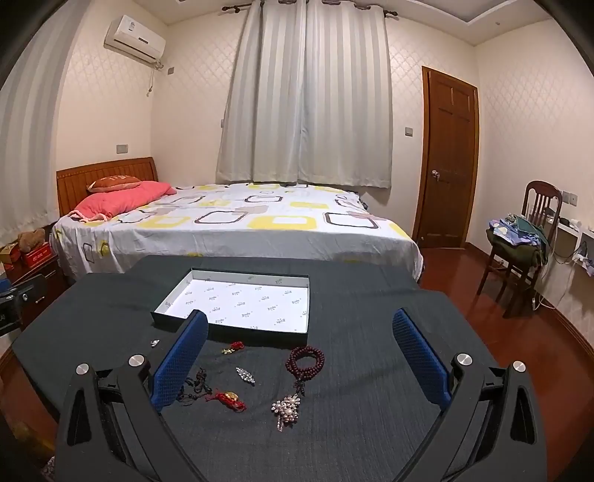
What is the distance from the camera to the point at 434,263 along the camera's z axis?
1950 millimetres

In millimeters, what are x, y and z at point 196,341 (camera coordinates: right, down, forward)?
(-50, 45, 95)

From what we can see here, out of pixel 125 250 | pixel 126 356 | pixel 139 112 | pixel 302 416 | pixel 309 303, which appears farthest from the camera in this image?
pixel 139 112

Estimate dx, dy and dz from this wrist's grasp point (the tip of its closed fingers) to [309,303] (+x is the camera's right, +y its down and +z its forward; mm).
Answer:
(21, 89, 383)

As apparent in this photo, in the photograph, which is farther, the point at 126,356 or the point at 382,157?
the point at 382,157

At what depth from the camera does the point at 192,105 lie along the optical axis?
1.82m

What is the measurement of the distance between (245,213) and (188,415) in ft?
2.96

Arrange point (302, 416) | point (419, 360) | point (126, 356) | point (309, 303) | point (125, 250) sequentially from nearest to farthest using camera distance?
point (419, 360), point (302, 416), point (126, 356), point (309, 303), point (125, 250)

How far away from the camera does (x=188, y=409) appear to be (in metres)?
0.24

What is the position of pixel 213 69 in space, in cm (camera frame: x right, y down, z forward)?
(-89.4, -185.3, 167.8)

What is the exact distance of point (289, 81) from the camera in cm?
168.7

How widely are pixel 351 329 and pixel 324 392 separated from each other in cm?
16.2

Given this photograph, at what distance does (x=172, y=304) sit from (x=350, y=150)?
1.92 m

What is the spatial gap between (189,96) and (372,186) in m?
2.11

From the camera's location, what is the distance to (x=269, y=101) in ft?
5.75

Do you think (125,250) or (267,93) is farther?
(267,93)

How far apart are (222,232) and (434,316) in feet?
2.34

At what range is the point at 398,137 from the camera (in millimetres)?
1903

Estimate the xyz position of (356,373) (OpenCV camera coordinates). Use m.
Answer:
(0.092, 0.204, 0.325)

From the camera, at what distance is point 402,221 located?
224.0cm

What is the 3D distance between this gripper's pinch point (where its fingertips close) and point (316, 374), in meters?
0.26

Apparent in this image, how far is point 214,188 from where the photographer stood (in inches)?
73.36

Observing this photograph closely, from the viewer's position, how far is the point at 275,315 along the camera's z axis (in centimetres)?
46.6

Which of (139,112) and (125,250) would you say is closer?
(125,250)

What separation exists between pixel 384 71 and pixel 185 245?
2276mm

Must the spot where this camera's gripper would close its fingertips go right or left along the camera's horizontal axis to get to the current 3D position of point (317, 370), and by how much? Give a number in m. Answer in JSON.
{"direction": "right", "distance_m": 0.028}

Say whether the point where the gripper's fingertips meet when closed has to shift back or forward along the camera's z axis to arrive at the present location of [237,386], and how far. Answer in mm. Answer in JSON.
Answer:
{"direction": "forward", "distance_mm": 165}
